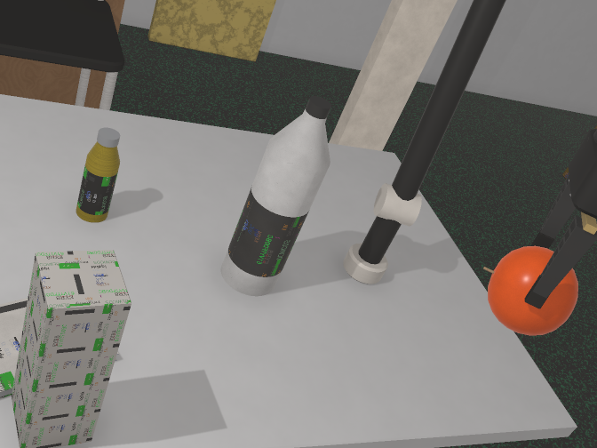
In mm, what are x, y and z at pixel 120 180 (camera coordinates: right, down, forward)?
(-293, -72, 1121)

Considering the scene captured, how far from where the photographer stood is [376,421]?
0.91 metres

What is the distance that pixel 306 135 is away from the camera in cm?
87.6

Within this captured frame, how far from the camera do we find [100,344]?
0.64 m

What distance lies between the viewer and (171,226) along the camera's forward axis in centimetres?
107.5

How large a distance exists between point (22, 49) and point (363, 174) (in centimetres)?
90.7

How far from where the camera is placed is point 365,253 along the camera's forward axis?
1117 mm

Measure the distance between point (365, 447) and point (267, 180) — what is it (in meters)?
0.37

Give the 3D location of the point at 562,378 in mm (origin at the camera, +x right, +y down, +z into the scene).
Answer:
(840, 490, 2159)

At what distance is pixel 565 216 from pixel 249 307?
49.6 centimetres

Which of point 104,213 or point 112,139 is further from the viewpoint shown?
point 104,213

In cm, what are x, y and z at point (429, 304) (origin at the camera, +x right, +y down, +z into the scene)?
(22.2, 13.6, 115.1)

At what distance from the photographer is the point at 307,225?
1.21 metres

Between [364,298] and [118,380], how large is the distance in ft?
1.43

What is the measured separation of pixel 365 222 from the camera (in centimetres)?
128.0

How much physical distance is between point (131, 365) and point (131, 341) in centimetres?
3.9

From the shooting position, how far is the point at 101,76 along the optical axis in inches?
90.15

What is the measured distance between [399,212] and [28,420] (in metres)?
0.61

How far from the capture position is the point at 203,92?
2814mm
